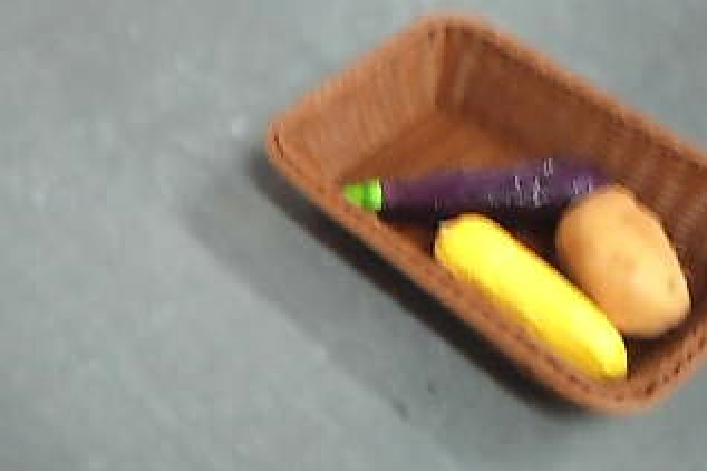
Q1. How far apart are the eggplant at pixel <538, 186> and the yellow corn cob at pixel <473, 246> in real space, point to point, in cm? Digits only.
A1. 7.7

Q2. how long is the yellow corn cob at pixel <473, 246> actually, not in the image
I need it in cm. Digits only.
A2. 13.6

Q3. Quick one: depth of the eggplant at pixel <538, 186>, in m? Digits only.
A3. 0.649

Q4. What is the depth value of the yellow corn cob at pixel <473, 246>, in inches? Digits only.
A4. 24.0

